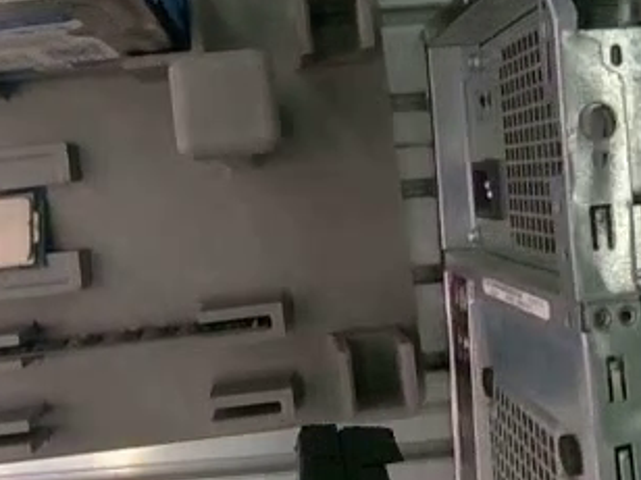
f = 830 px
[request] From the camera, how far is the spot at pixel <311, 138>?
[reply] 36.9 cm
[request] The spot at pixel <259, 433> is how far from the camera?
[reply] 38.3 cm
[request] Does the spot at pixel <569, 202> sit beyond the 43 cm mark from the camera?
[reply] No
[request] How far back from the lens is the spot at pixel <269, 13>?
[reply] 36.3 cm
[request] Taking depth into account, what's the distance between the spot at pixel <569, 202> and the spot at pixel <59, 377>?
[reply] 24.7 cm
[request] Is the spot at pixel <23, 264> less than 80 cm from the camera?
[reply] Yes
